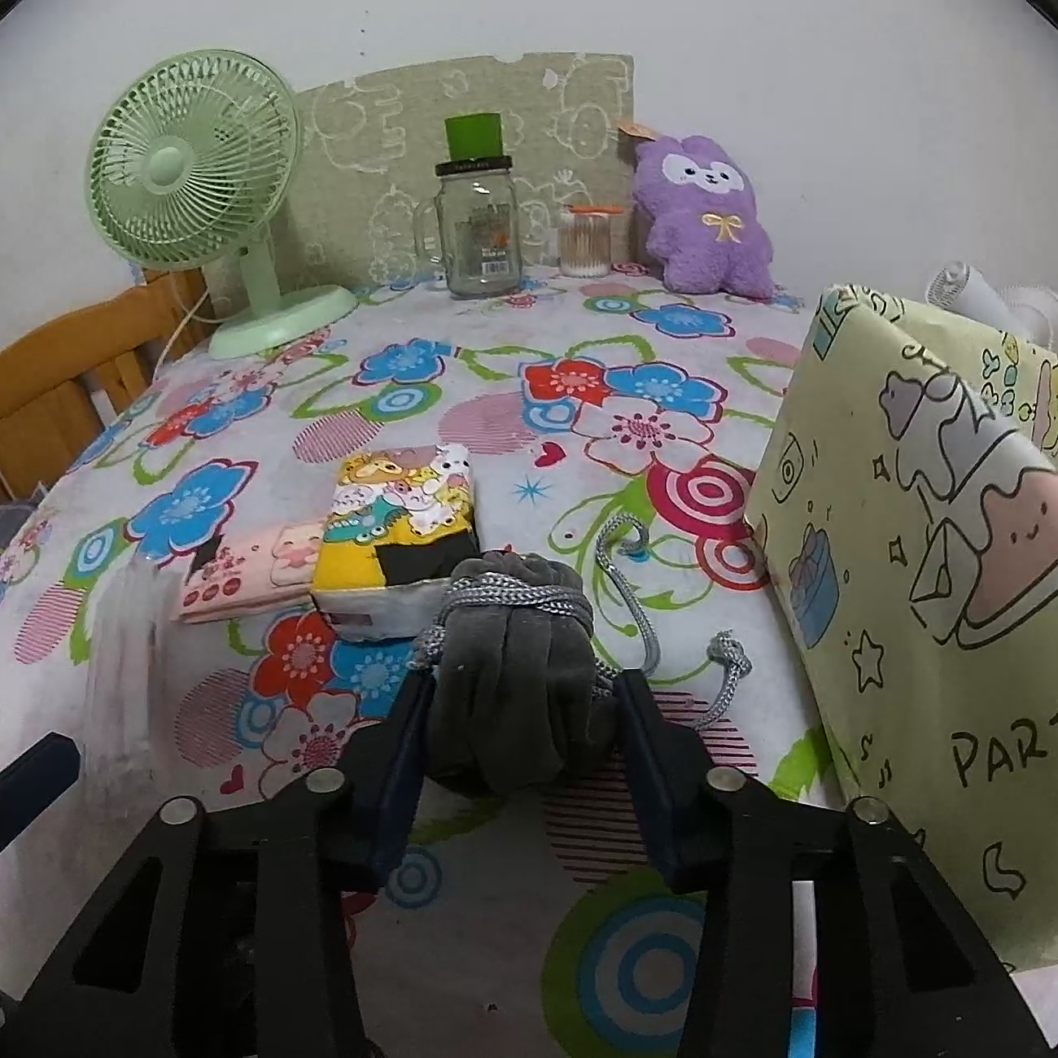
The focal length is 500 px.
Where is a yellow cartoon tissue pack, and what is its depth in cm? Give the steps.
Pixel: (397, 530)
Edges: (320, 550), (476, 535)
Size in the image = √((476 - 320)² + (550 - 535)²) = 157 px
Actual size ≈ 4.9 cm
Depth = focal length · actual size / size in the image = 500 · 4.9 / 157 = 15.6 cm
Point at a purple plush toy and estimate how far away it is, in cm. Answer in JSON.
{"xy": [699, 219], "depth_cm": 38.1}
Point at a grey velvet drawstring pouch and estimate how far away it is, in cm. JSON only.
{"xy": [518, 636], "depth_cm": 10.9}
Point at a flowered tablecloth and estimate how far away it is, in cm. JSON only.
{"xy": [609, 391], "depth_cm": 26.6}
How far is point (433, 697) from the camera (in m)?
0.107
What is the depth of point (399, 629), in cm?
14.7
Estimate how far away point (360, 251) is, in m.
0.505
